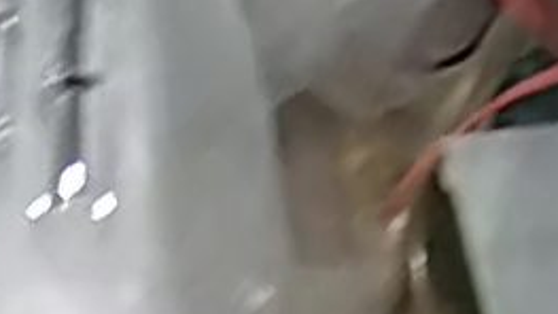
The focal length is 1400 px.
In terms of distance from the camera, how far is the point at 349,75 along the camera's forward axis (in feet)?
1.784

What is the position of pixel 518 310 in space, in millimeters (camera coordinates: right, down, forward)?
(76, 49, 440)

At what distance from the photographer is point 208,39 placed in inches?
16.74

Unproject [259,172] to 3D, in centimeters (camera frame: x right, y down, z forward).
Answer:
(-0.5, 0.5, 39.6)

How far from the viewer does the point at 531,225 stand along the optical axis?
1.513 ft

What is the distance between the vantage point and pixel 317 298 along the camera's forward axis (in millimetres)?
497

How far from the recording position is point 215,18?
429 millimetres

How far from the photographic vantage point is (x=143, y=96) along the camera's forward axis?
419mm

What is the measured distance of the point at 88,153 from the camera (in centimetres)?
40.8

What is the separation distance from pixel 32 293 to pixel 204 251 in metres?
0.047

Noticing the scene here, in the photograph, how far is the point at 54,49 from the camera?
0.439 meters

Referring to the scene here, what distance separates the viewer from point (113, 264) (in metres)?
0.377

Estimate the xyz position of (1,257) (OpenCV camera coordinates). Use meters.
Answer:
(-0.076, 0.028, 0.387)

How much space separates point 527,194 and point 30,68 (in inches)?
6.67

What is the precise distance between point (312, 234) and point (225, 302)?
0.521 feet
